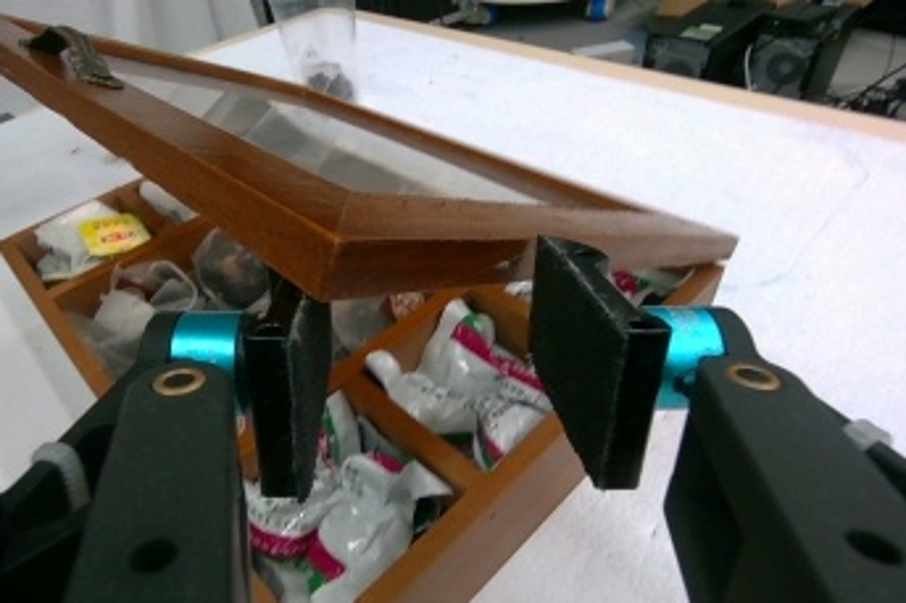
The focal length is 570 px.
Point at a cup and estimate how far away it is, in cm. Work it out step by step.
Location: (322, 51)
Opposite edges: (285, 50), (354, 50)
Size in pixels = 354 − 285 = 69 px
Physical size ≈ 5.1 cm
Distance = focal length × physical size ÷ size in pixels = 570 × 5.1 ÷ 69 = 42.1 cm
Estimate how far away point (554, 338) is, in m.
0.10
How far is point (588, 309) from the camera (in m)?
0.09
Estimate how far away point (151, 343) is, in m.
0.08
